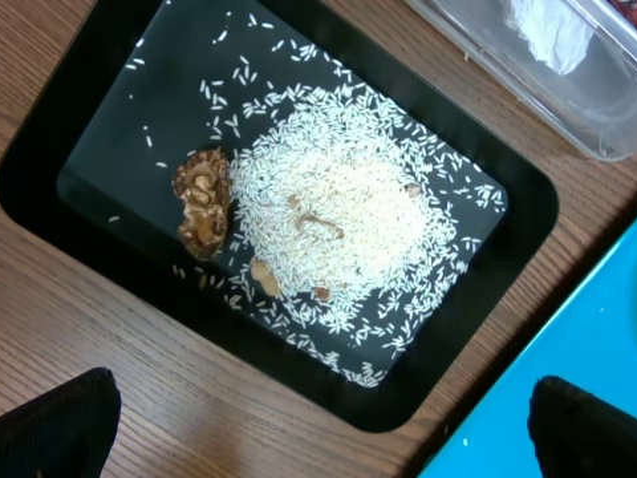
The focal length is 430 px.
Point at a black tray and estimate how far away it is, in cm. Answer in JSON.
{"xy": [74, 146], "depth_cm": 25.6}
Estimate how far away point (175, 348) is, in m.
0.284
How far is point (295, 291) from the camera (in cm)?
28.1
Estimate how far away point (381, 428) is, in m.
0.266
